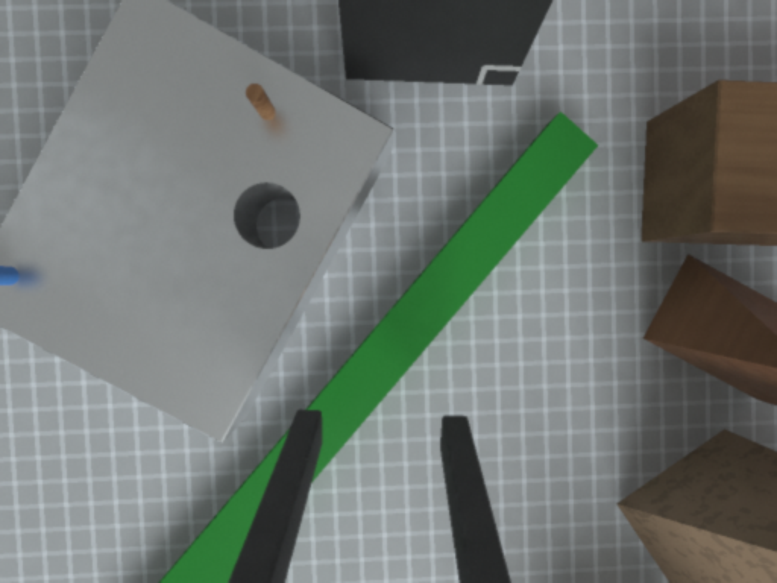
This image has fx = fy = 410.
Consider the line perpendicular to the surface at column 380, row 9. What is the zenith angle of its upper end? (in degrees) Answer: 77°
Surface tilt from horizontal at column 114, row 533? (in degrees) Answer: 0°
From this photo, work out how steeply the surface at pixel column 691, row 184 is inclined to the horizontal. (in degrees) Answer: 90°
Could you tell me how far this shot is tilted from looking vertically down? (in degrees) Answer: 2°
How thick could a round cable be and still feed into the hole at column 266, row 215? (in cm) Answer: 1.8 cm
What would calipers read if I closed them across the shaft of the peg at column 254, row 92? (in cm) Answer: 0.5 cm
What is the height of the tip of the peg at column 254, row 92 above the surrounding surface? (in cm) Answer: 1.2 cm
